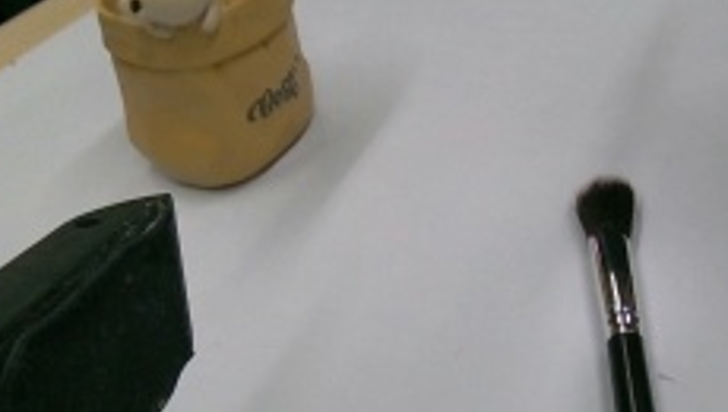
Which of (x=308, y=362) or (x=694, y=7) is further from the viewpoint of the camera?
(x=694, y=7)

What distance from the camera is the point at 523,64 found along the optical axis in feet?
1.17

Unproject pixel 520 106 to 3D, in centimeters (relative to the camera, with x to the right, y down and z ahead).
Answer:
(7.7, -4.9, 33.1)

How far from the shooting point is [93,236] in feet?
0.28

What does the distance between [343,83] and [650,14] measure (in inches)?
7.11

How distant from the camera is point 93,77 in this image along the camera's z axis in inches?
15.91

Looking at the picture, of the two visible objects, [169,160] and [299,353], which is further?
[169,160]

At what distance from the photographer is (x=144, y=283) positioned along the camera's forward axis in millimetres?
88

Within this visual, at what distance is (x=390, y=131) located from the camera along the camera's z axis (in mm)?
330

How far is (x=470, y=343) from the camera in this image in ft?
0.78

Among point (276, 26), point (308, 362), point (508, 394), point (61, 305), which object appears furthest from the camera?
point (276, 26)

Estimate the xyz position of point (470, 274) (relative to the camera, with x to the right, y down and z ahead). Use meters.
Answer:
(0.041, 0.026, 0.258)

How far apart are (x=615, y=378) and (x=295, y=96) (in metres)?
0.19

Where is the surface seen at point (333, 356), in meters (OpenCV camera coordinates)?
(-0.010, 0.052, 0.242)

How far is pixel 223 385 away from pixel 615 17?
291 mm

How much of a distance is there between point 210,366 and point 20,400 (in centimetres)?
18.5

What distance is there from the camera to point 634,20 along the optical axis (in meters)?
0.38

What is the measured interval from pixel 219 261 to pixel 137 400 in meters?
0.20

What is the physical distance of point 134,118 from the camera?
307mm

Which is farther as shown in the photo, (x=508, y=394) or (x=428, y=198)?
(x=428, y=198)

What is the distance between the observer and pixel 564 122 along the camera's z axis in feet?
1.04

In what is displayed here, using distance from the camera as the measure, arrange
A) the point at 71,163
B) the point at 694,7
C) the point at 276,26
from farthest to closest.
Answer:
the point at 694,7 → the point at 71,163 → the point at 276,26

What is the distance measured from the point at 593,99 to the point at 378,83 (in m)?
0.11
